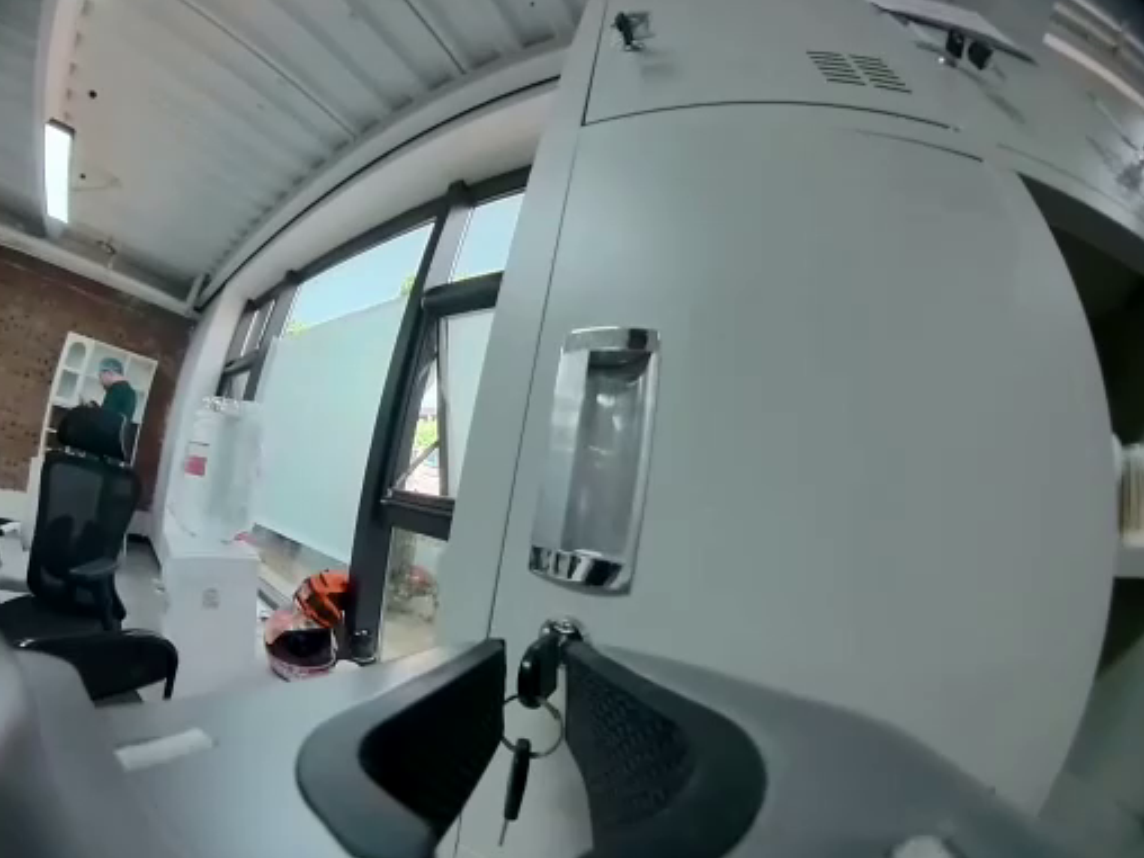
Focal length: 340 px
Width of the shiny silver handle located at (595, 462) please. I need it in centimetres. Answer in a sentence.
The shiny silver handle located at (595, 462) is roughly 4.0 cm across.

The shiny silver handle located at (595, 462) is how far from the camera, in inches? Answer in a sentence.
The camera sees the shiny silver handle located at (595, 462) at a depth of 5.1 in.

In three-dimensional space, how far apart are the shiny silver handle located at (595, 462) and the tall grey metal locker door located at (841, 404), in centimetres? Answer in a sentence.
The tall grey metal locker door located at (841, 404) lies at a distance from the shiny silver handle located at (595, 462) of about 9.2 cm.

